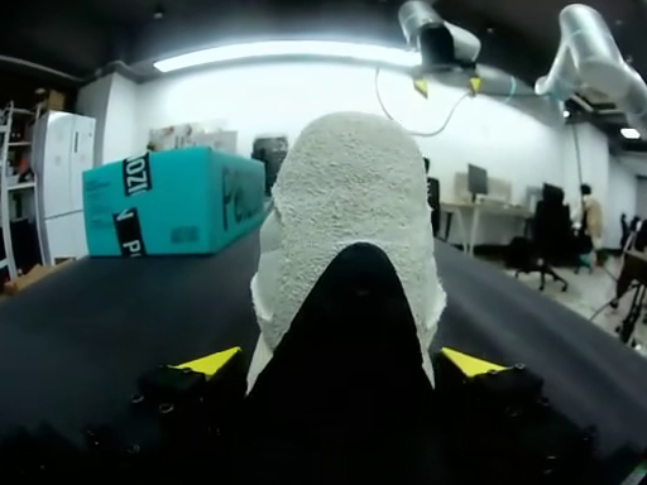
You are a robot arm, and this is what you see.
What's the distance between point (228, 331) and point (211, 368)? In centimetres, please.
Somewhere around 9.0 centimetres.
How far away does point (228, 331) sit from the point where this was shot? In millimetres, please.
About 169 millimetres from the camera.
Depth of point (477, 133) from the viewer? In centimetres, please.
296.7 centimetres.
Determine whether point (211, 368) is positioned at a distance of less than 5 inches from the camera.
Yes
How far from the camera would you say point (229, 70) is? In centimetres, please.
The camera is 273.4 centimetres from point (229, 70).
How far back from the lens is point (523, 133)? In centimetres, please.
Around 295.8 centimetres.
